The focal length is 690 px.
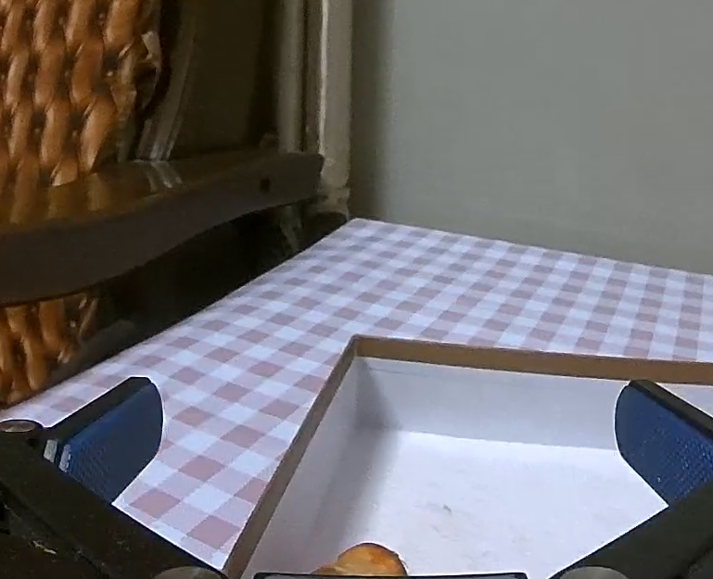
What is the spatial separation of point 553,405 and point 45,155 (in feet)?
1.549

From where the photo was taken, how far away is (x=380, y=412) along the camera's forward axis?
12.05 inches

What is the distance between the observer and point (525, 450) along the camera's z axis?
0.293 metres

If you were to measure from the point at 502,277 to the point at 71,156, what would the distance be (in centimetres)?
36.2

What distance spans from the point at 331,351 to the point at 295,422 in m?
0.080

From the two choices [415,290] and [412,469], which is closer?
[412,469]

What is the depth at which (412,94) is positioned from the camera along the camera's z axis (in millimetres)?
641

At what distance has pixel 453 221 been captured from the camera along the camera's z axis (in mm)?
661

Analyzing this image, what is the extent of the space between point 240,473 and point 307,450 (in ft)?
0.198

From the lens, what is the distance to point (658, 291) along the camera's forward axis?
0.477 meters

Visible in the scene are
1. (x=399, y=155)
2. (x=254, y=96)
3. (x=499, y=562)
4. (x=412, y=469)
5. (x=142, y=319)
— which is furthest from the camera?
(x=399, y=155)

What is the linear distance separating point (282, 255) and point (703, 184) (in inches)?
14.77

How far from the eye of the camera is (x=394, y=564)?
20.1 cm

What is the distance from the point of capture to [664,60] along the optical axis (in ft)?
1.692

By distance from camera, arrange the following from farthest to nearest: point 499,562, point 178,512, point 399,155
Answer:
point 399,155
point 178,512
point 499,562

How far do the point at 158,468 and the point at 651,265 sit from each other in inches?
18.23

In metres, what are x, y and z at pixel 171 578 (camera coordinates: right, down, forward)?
(-0.019, 0.030, 0.066)

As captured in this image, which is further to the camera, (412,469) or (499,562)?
(412,469)

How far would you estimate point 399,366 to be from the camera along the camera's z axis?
30.0 cm

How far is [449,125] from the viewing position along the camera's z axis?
2.073 feet

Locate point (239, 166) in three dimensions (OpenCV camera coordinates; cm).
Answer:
(-9.0, -9.3, 52.1)

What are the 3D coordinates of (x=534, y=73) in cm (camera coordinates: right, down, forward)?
(15.7, -18.9, 57.6)
